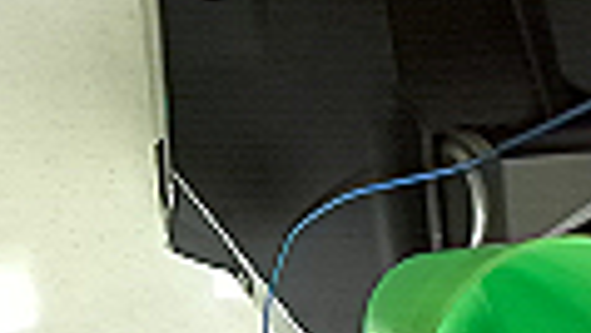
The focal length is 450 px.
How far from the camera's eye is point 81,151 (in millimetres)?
687

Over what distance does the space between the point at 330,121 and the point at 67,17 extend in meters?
0.499

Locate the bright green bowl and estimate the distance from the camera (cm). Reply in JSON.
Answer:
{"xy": [543, 310], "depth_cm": 16.8}

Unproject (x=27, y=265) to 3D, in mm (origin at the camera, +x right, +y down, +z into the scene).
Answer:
(-393, 146, 673)

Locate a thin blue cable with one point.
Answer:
(389, 186)

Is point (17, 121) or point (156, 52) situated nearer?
point (156, 52)

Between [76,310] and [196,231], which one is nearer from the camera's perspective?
[196,231]

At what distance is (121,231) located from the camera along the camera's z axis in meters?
0.693

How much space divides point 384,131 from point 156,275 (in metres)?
0.453

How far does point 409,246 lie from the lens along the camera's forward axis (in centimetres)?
39.8

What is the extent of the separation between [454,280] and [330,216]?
266 millimetres

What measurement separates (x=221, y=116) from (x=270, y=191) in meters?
0.082

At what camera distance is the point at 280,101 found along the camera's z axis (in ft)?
1.381

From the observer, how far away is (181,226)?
1.412 ft

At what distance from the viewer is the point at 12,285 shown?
67.0 centimetres

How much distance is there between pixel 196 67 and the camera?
41.7cm

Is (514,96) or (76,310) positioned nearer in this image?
(514,96)

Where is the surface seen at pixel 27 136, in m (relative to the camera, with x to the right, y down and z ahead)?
(-0.397, -0.044, 0.678)

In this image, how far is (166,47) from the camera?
41.5 cm
